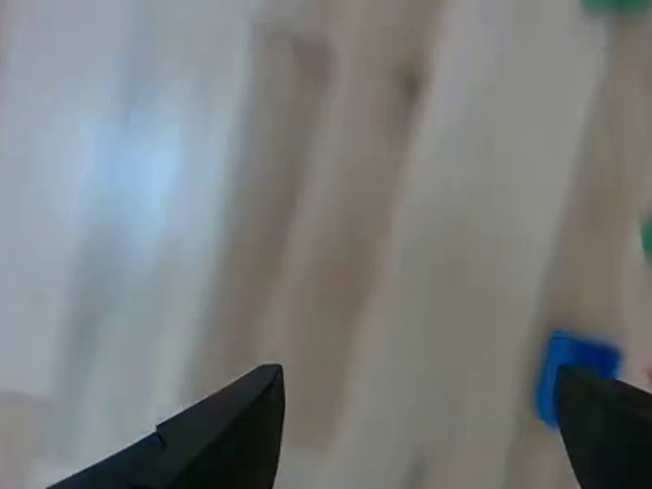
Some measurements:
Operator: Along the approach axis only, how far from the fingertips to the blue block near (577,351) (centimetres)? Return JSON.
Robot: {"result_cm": 15.5}
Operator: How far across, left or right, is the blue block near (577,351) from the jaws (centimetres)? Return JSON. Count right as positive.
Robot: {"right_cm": 9.9}
